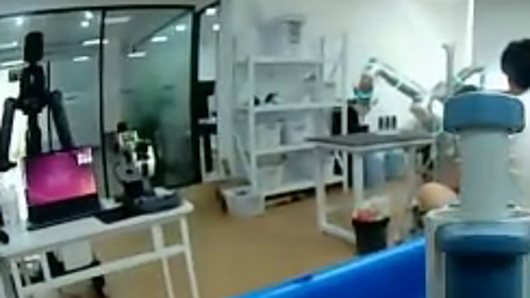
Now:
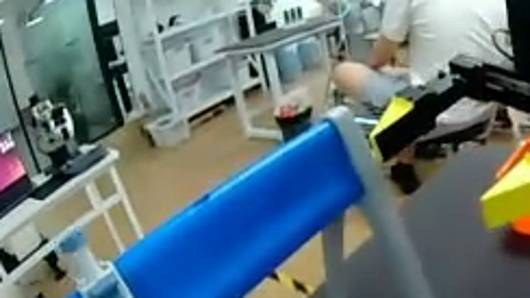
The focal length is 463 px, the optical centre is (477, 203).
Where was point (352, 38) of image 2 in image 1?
[442, 158]
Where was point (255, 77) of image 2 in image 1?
[338, 174]
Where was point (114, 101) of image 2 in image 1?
[196, 157]
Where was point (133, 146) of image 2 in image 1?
[206, 206]
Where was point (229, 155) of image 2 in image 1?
[299, 243]
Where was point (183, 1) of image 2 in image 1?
[284, 81]
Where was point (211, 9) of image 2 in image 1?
[309, 97]
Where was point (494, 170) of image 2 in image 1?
out of view
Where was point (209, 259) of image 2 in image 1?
out of view
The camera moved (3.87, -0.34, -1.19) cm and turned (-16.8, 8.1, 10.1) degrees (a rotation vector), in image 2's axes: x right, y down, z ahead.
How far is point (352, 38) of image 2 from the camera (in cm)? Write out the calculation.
Match in image 1: (442, 158)
Lens distortion: too large to triangulate
Depth by eye ≈ 279.7 cm
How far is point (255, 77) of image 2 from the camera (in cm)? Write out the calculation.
Match in image 1: (338, 174)
Lens distortion: too large to triangulate
Depth by eye ≈ 452.8 cm
